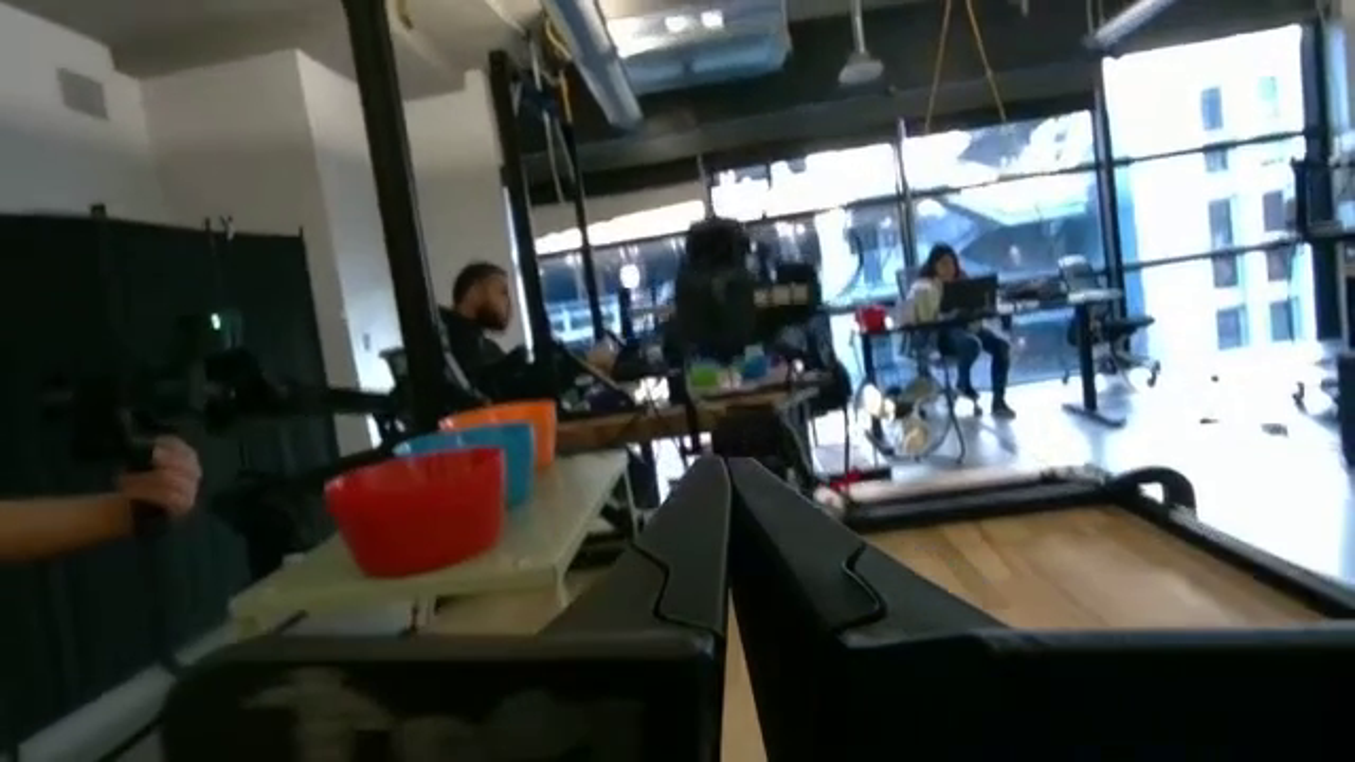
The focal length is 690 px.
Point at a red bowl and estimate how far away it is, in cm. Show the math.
Location: (416, 506)
Endpoints: (339, 527), (502, 500)
Apparent span = √((502 - 339)² + (527 - 500)²) = 165 px
Actual span ≈ 10.1 cm
Depth = focal length · actual span / apparent span = 690 · 10.1 / 165 = 42.2 cm
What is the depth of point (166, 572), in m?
2.763
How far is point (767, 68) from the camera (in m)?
4.610
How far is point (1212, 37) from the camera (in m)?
4.329
